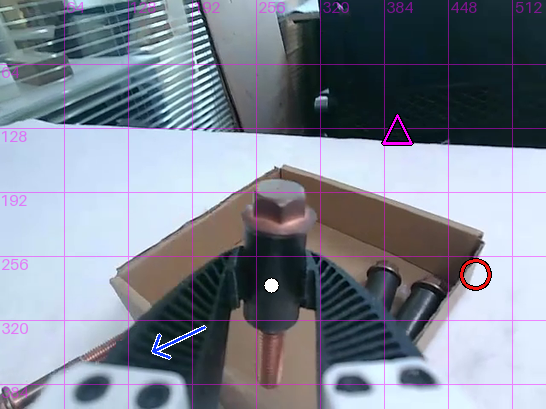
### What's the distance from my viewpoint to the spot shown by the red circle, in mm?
Roughly 263 mm.

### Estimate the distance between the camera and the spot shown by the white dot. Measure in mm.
The spot shown by the white dot sits about 118 mm away.

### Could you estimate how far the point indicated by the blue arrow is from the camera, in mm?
Estimated at 86 mm.

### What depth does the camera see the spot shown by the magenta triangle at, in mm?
Estimated at 714 mm.

